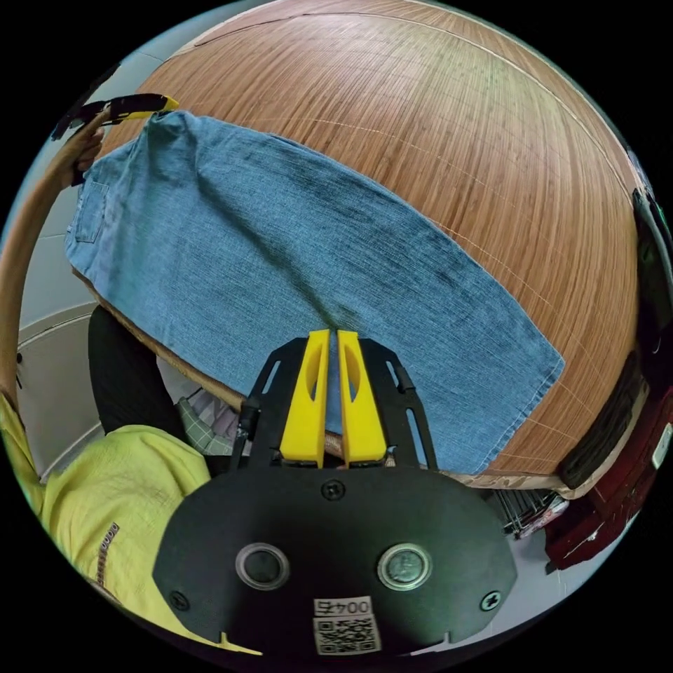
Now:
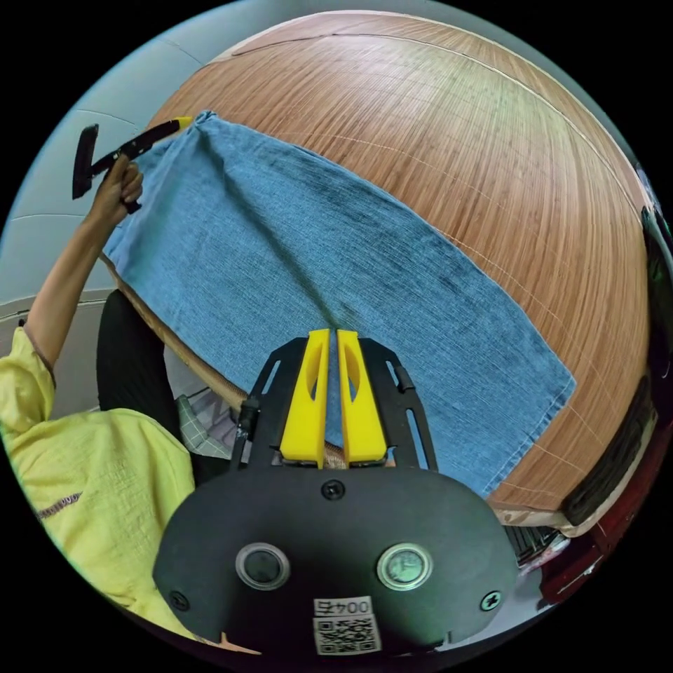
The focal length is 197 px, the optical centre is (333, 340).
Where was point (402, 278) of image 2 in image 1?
[400, 276]
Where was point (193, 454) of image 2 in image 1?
[205, 456]
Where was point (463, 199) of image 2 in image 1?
[458, 186]
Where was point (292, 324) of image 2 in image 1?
[292, 330]
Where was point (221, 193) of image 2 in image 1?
[195, 195]
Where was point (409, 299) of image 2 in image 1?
[407, 296]
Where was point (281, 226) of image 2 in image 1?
[268, 229]
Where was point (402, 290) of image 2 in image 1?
[399, 287]
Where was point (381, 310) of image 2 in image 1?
[380, 308]
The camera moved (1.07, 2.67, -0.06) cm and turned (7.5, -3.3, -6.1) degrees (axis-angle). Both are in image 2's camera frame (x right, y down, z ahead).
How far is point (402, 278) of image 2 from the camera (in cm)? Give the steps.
Match in image 1: (400, 276)
Lens distortion: small
With the camera's turn undone = (400, 276) rotated by (-7.5, 3.3, 6.1) degrees = (416, 310)
Parallax in y = 310 − 278 = 32 px
Pixels from centre = 310 − 340 = -30 px
Depth = (focal length × move down − pixels from centre × move ahead) ÷ parallax = (197 × 2.67 − (-30) × (-0.06)) ÷ 32 = (525.99 − 1.8) ÷ 32 = 524.19 ÷ 32 = 16.4 cm
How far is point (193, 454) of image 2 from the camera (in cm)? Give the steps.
Match in image 1: (205, 456)
Lens distortion: too large to triangulate
Depth by eye ≈ 34.6 cm
